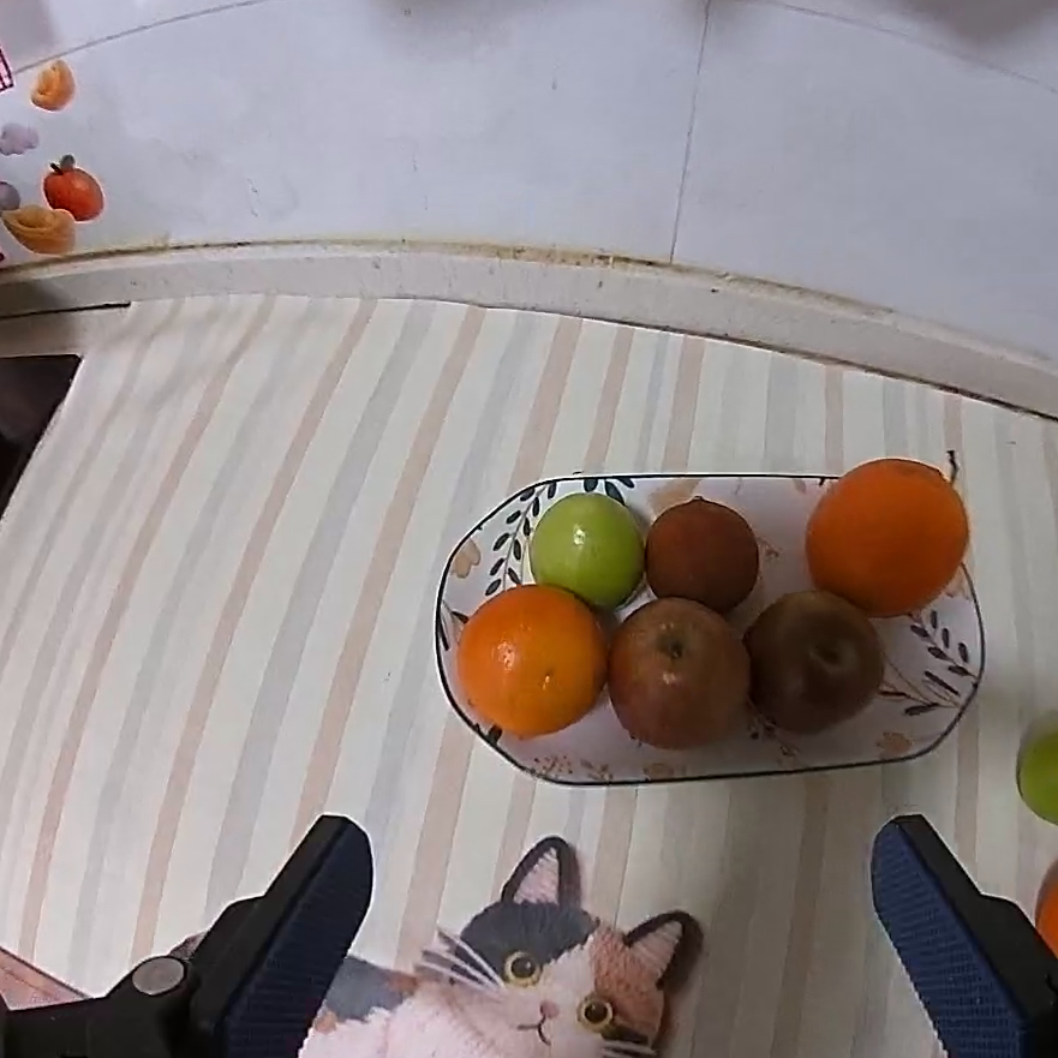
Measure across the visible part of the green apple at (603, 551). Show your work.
Actual size ≈ 5.1 cm
Edges: (538, 524), (642, 568)
Size in the image = √((642 − 538)² + (568 − 524)²) = 113 px
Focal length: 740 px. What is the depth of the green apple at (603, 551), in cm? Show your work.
Depth = focal length × actual size / size in the image = 740 × 5.1 / 113 = 33.4 cm
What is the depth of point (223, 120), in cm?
32.8
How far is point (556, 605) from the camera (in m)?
0.309
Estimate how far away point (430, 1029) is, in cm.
29.0
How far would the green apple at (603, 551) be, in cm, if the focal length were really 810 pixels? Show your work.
Depth = focal length × actual size / size in the image = 810 × 5.1 / 113 = 36.6 cm
